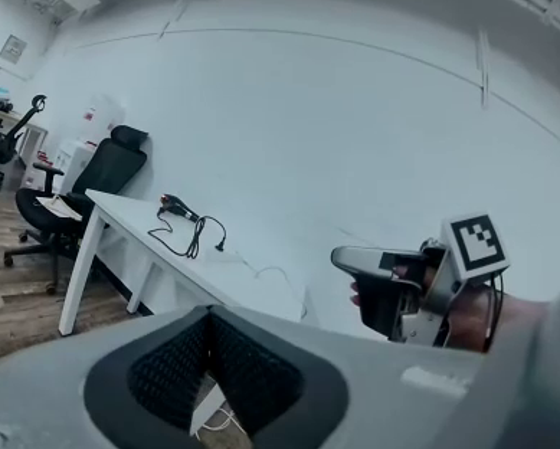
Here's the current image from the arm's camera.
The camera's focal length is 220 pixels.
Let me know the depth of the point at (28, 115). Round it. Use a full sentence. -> The point at (28, 115) appears at a camera distance of 1.07 meters.
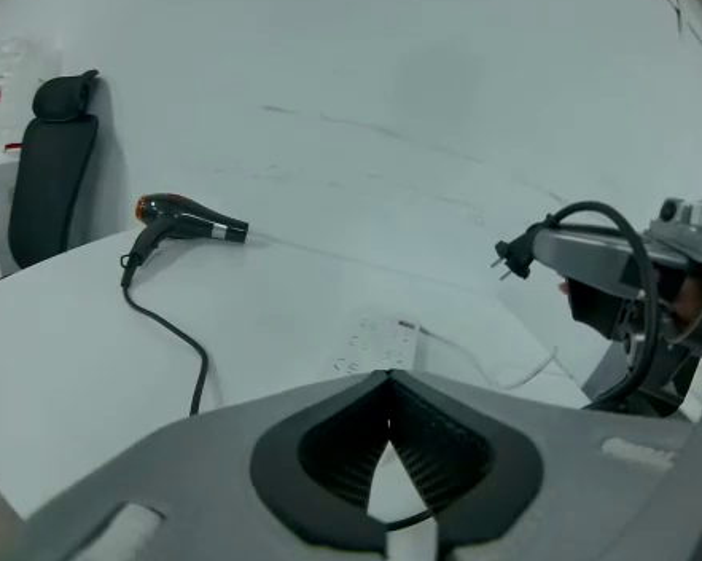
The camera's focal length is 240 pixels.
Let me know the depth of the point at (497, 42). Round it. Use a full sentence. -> The point at (497, 42) appears at a camera distance of 0.33 meters.
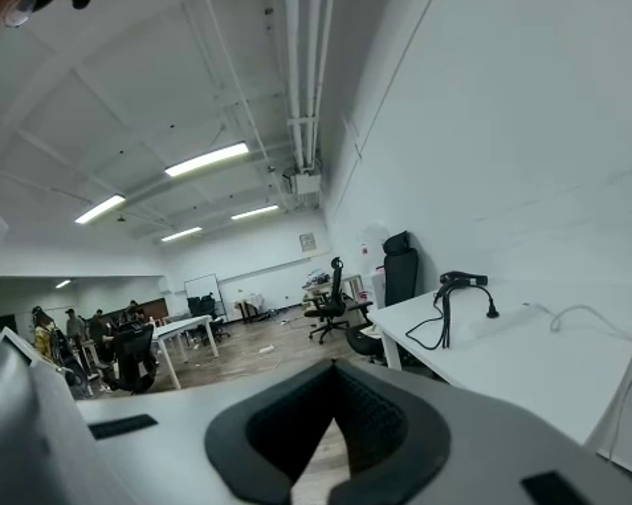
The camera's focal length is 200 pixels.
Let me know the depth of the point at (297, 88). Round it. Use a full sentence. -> The point at (297, 88) appears at a camera distance of 1.71 meters.
